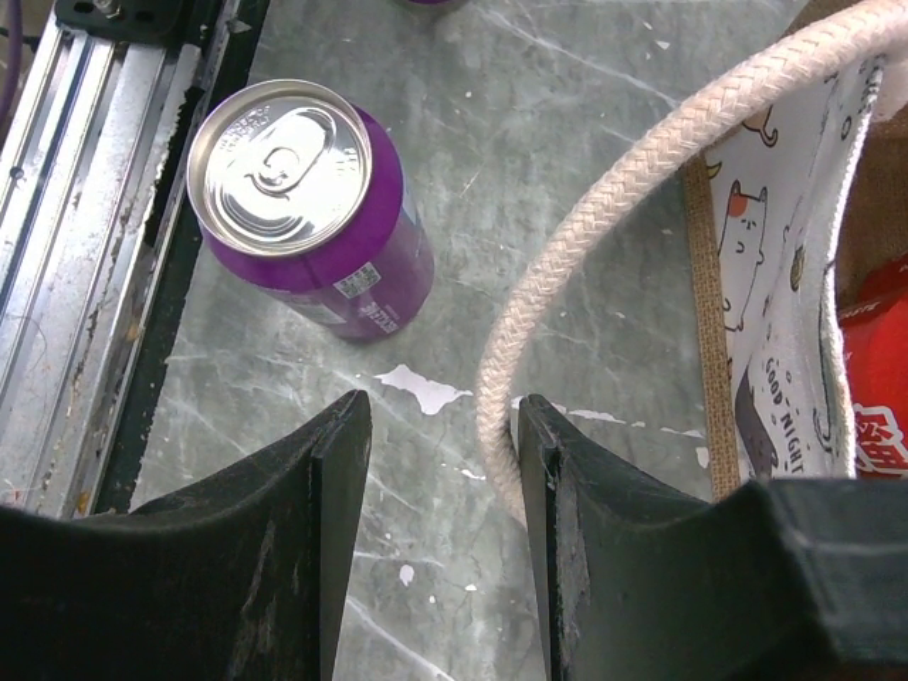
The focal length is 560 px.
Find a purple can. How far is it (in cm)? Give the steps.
Location: (301, 199)
Edges: (266, 291), (370, 117)
Size in pixels = √((370 − 266)² + (291 − 117)²) = 203 px
True size ≈ 6.0 cm
Distance from the camera = focal length × true size / size in pixels = 560 × 6.0 / 203 = 16.6 cm
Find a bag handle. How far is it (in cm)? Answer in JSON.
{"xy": [868, 29], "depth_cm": 10.1}
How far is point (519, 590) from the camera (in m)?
0.242
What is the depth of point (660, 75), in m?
0.279
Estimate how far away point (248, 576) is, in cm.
6.7
